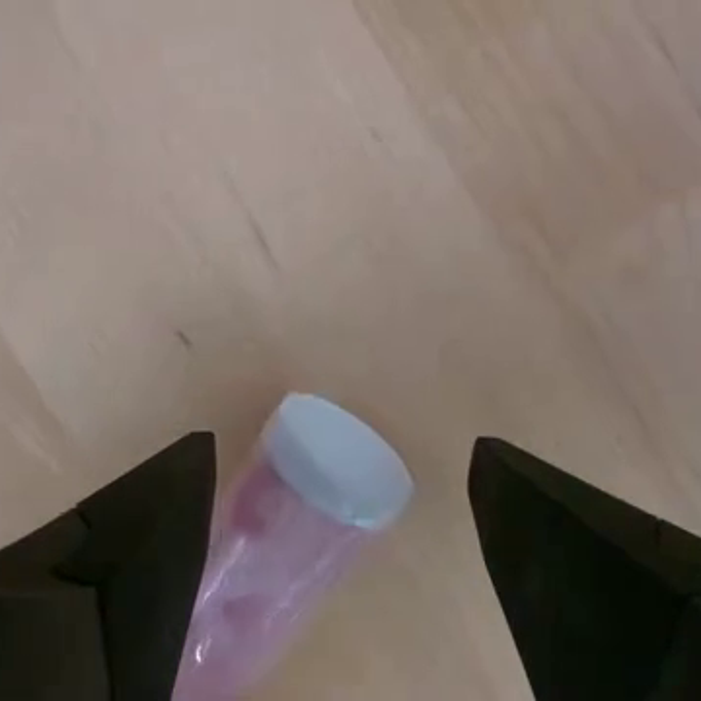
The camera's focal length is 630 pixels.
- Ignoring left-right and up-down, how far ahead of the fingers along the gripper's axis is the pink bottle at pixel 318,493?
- approximately 0.008 m
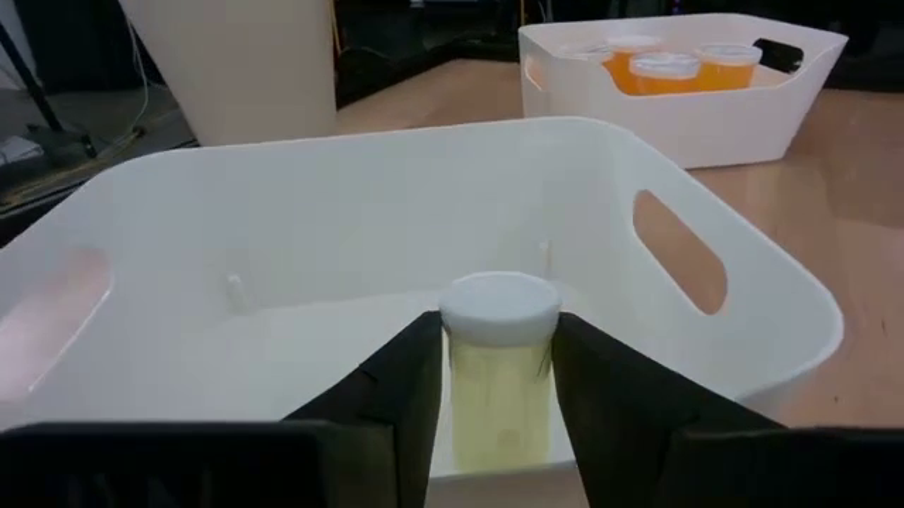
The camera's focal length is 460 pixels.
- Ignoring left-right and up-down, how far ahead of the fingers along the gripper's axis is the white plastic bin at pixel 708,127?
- approximately 0.225 m
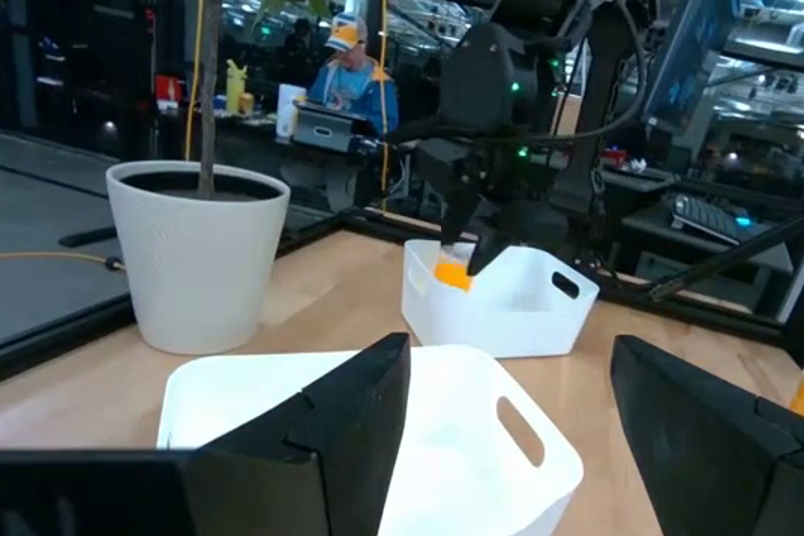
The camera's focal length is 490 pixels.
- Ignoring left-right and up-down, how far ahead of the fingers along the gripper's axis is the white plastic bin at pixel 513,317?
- approximately 0.338 m
